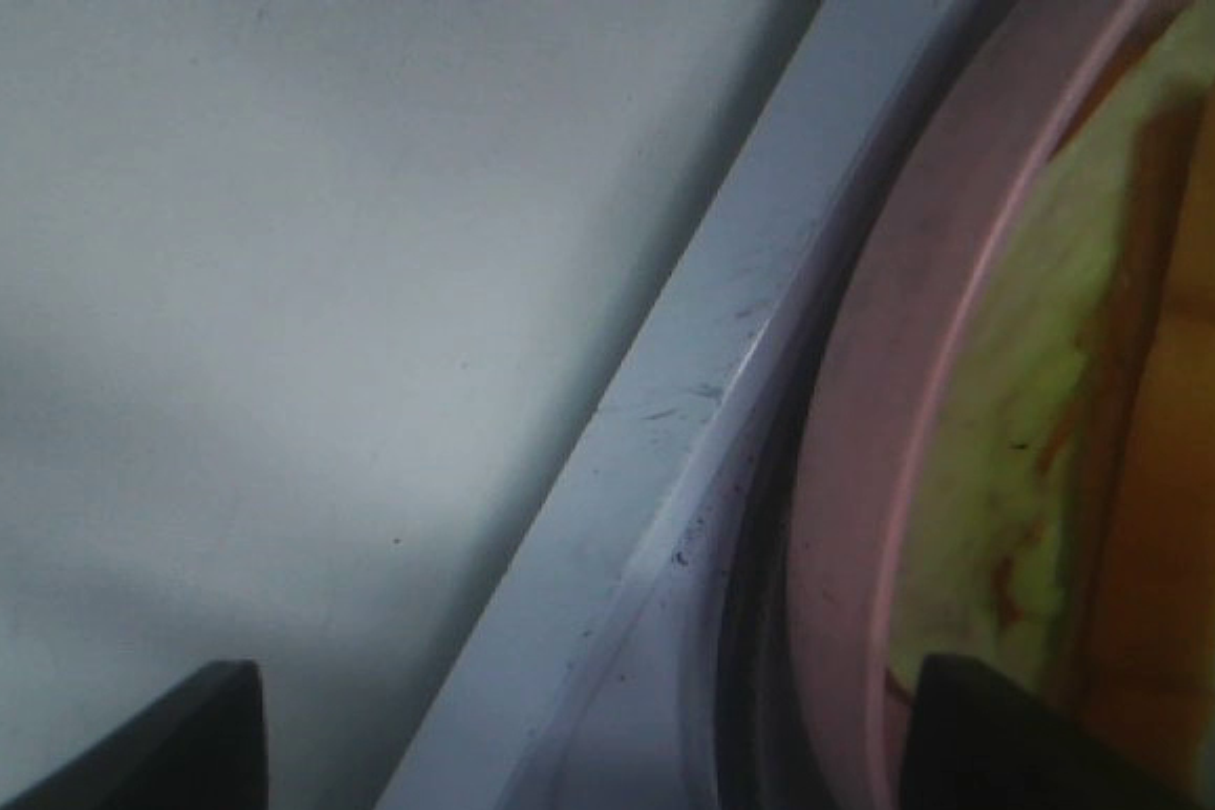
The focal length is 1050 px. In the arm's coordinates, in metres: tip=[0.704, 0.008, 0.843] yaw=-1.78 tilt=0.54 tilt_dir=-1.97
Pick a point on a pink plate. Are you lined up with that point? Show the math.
Pink plate: at (934, 242)
Where the gripper would land: (326, 442)
Gap right in the picture ≈ 0.074 m
Gap up in the picture ≈ 0.042 m
Picture right, in the arm's axes = (cos(yaw), sin(yaw)) = (cos(-1.78), sin(-1.78)) = (-0.208, -0.978)
Picture up, in the arm's axes = (-sin(yaw), cos(yaw)) = (0.978, -0.208)
Move = gap right × picture right + gap up × picture up = 0.074 × (-0.208, -0.978) + 0.042 × (0.978, -0.208) = (0.026, -0.081) m
New position = tip + move = (0.704, 0.008) + (0.026, -0.081) = (0.730, -0.073) m
Length of the move = √(0.026² + (-0.081)²) = 0.085 m
Lined up (within 0.02 m)? 0.085 ≥ 0.02, so no
